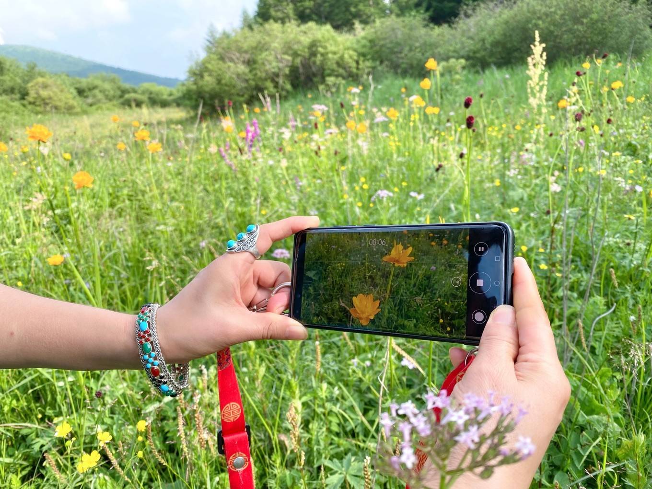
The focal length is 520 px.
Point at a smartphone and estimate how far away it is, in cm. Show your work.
Location: (403, 278)
Endpoints: (293, 280), (510, 276)
Size in pixels = sqrt((510 - 293)^2 + (280 - 276)^2) = 217 px
Real size ≈ 15.7 cm
Depth = focal length * real size / size in pixels = 520 * 15.7 / 217 = 37.6 cm
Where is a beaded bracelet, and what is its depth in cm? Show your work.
Location: (156, 356)
Endpoints: (140, 309), (175, 396)
Size in pixels = sqrt((175 - 140)^2 + (396 - 309)^2) = 94 px
Real size ≈ 6.8 cm
Depth = focal length * real size / size in pixels = 520 * 6.8 / 94 = 37.6 cm
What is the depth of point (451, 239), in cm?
35.9
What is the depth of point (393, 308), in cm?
37.6
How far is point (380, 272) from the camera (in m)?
0.39
